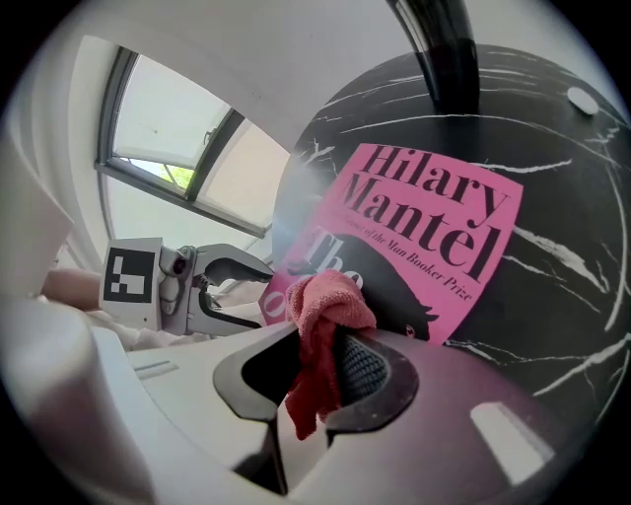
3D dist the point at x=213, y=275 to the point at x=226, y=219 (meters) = 1.29
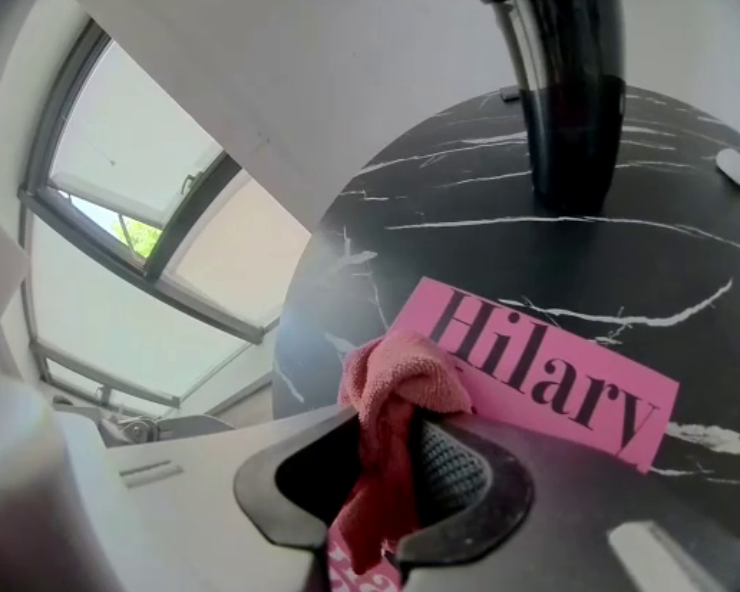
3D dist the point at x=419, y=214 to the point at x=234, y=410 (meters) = 1.93
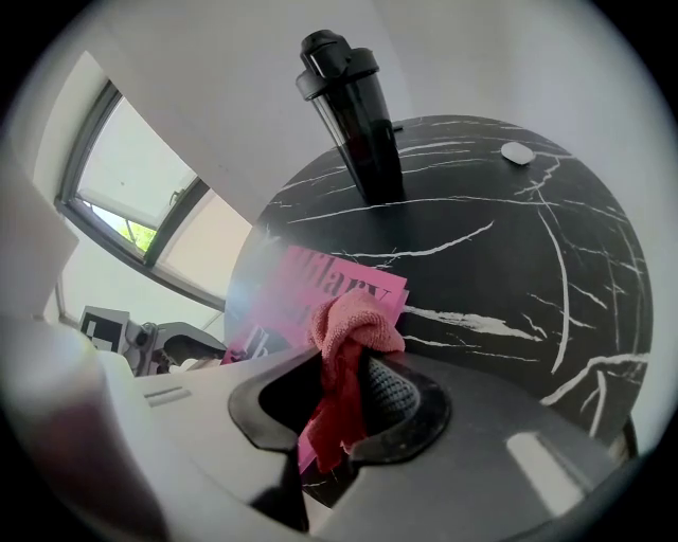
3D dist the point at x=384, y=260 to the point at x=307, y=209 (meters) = 0.21
